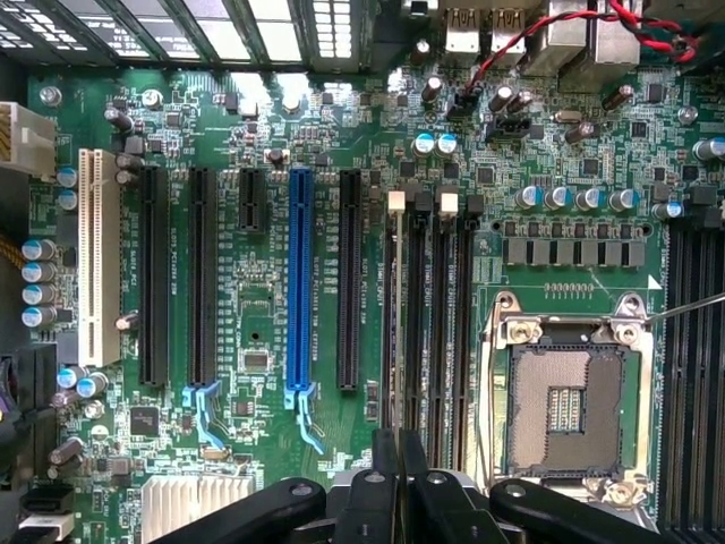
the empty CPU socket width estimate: 2 inches
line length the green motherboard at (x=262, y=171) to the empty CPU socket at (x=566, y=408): 7 inches
